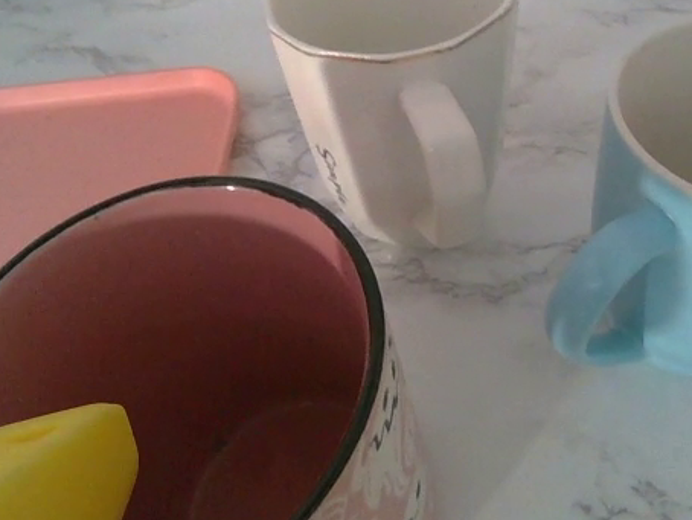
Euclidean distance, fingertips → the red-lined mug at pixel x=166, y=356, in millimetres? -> The gap is 101 millimetres.
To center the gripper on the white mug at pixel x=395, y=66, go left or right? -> left
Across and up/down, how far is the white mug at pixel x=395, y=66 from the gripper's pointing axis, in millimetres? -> To center the white mug at pixel x=395, y=66 on the tool axis, the gripper moves 10 millimetres to the left and 37 millimetres up.
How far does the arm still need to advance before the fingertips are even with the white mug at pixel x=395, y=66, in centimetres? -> About 10.1 centimetres along the axis.
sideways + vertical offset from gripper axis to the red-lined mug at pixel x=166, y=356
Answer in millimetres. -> Move the gripper 72 millimetres to the left and 34 millimetres down.
